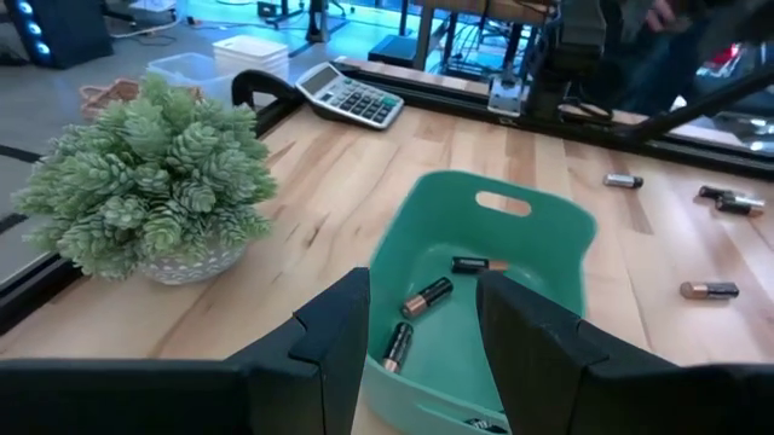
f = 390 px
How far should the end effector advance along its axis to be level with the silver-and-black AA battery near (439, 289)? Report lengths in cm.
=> 18.3 centimetres
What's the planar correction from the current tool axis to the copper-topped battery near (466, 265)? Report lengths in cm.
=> 5.5 centimetres right, then 9.8 centimetres down
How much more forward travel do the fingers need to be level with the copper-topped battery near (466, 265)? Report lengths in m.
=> 0.214 metres
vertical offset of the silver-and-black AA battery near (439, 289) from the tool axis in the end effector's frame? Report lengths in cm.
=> 10.5 centimetres down
